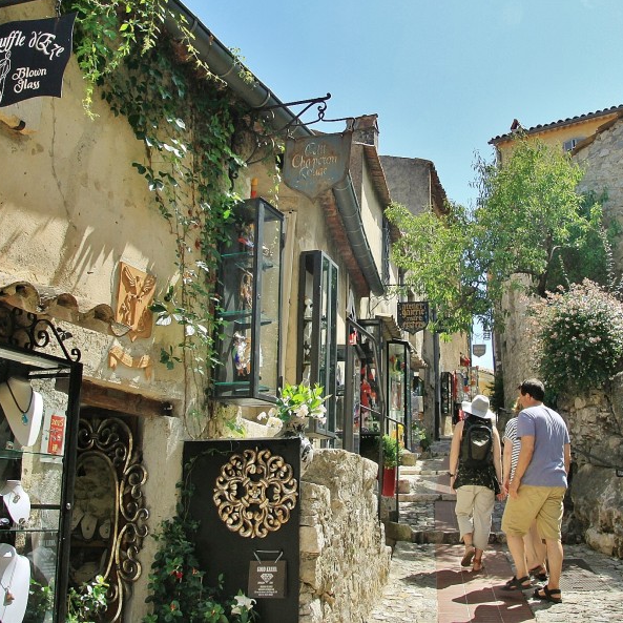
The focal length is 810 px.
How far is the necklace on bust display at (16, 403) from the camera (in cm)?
444.1
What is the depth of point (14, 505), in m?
4.38
